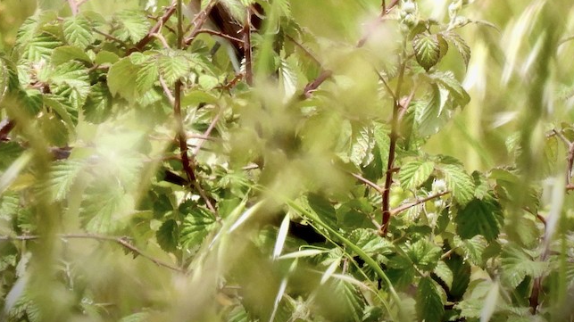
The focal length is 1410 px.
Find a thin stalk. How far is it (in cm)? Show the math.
Pixel: (393, 143)
Opposite edges: (382, 233), (403, 40)
Apparent size = √((403 - 382)² + (233 - 40)²) = 194 px
True size ≈ 6.7 cm
Distance = focal length × true size / apparent size = 1410 × 6.7 / 194 = 48.7 cm
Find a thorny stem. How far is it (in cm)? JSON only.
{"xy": [60, 235], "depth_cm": 46.8}
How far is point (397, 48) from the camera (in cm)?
48.2
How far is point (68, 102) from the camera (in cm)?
49.1
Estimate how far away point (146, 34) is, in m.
0.50
